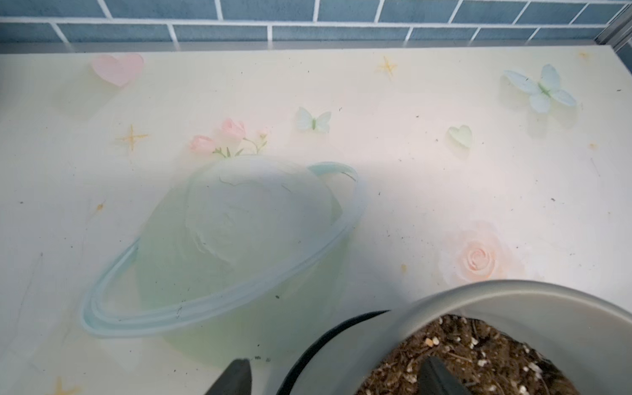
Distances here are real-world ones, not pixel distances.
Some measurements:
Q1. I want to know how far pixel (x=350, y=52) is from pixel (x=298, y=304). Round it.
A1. Around 32 cm.

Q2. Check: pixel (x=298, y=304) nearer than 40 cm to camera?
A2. Yes.

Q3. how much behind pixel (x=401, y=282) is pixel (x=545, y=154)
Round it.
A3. Around 9 cm.

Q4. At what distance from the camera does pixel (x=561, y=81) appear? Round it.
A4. Around 43 cm.

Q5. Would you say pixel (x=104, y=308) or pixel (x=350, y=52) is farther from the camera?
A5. Pixel (x=350, y=52).

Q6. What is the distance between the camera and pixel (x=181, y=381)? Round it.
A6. Around 23 cm.

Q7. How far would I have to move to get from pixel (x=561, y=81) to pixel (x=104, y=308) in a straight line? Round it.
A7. Around 65 cm.

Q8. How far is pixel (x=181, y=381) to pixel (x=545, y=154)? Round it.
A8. Around 48 cm.

